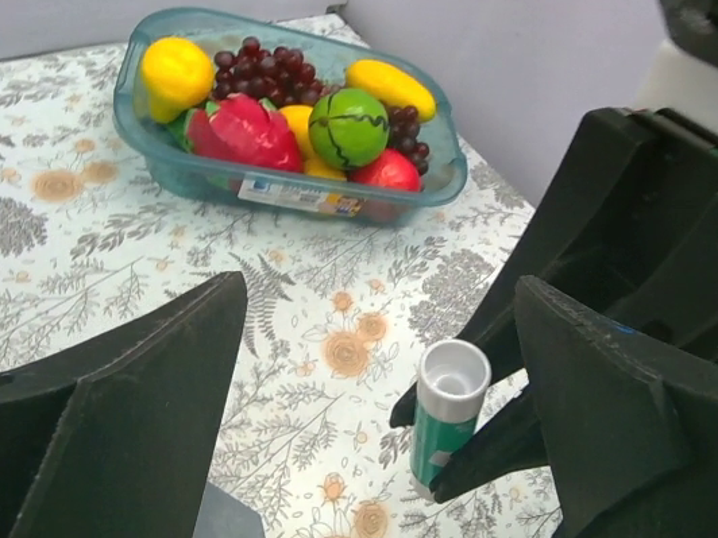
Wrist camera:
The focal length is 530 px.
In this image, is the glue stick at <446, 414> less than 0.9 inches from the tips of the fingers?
no

